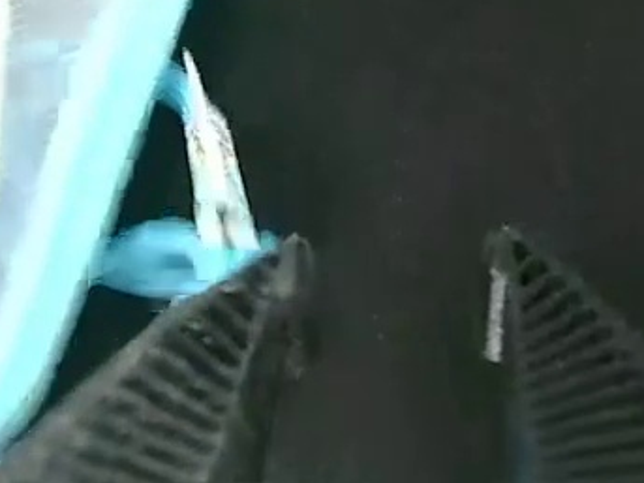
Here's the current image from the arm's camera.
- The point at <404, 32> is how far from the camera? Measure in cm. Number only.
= 19.5
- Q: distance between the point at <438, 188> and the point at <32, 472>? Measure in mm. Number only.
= 121
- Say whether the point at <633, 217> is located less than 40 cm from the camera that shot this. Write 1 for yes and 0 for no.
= 1
